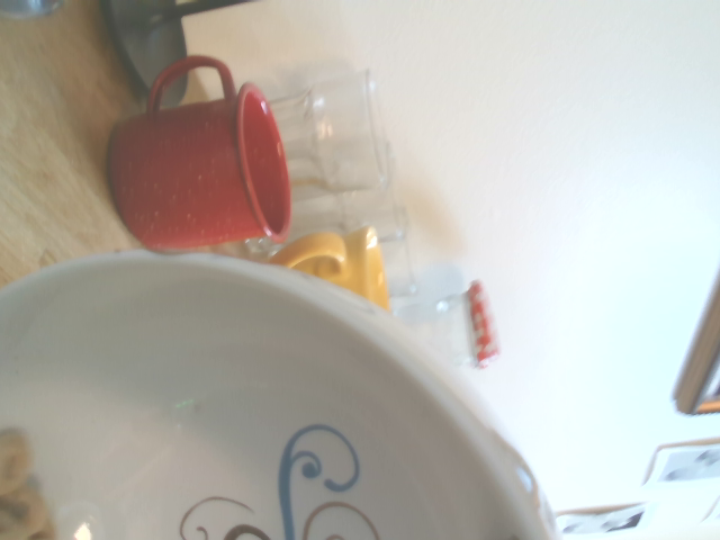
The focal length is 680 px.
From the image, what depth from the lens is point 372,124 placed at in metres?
0.523

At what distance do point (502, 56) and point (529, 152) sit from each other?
111 millimetres

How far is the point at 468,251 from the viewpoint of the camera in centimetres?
75.7

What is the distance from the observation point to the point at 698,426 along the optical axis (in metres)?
1.034

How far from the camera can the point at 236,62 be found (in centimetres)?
57.9

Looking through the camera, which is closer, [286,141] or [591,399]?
[286,141]

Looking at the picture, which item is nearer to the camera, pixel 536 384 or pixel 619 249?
pixel 619 249

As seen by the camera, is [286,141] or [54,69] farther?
[286,141]

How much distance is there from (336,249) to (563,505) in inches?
35.50

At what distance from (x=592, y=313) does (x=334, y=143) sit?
1.541 ft

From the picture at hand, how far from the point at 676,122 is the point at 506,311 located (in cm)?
28.8

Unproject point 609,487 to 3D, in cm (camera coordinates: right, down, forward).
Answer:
(41.5, 37.6, 115.4)

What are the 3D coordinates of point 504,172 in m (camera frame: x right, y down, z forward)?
(0.143, -0.091, 0.683)

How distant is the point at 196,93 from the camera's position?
1.773ft

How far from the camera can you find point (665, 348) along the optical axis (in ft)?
2.933

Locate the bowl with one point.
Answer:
(225, 405)

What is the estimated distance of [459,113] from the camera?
24.81 inches

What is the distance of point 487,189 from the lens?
0.696 meters
